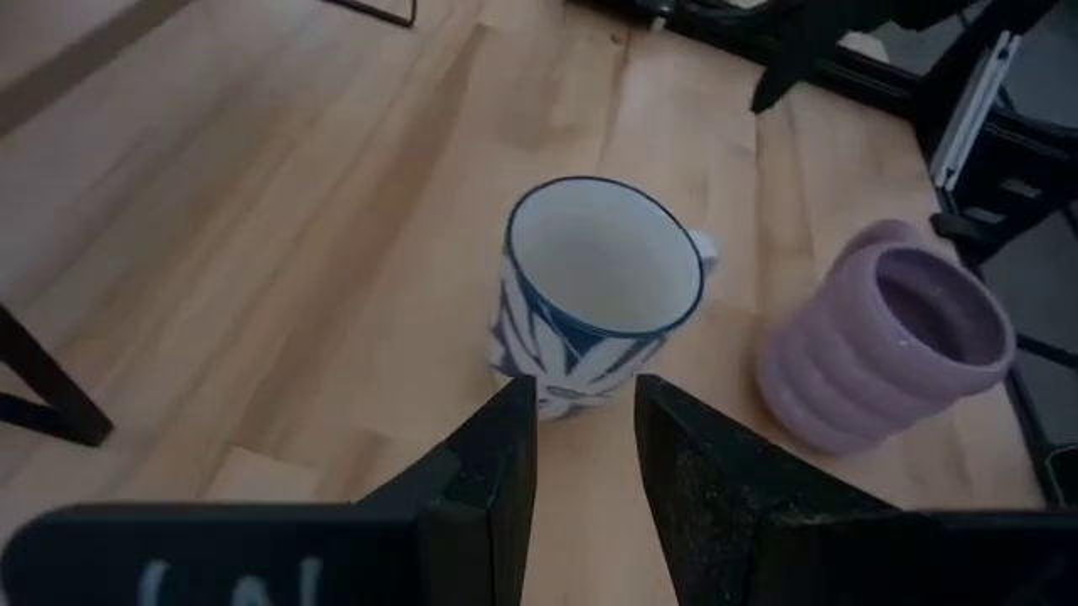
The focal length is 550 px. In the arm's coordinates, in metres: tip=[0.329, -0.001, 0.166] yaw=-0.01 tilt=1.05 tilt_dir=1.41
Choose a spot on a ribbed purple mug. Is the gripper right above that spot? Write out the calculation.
Ribbed purple mug: pixel (893, 345)
Going straight down, the gripper lands at: (469, 589)
Gap right in the picture ≈ 0.175 m
Gap up in the picture ≈ 0.090 m
Picture right, in the arm's axes = (cos(yaw), sin(yaw)) = (cos(-0.01), sin(-0.01)) = (1.000, -0.010)
Picture up, in the arm's axes = (-sin(yaw), cos(yaw)) = (0.010, 1.000)
Move = gap right × picture right + gap up × picture up = 0.175 × (1.000, -0.010) + 0.090 × (0.010, 1.000) = (0.176, 0.088) m
New position = tip + move = (0.329, -0.001) + (0.176, 0.088) = (0.505, 0.087) m
Length of the move = √(0.176² + 0.088²) = 0.197 m
Lined up (within 0.02 m)? 0.197 ≥ 0.02, so no
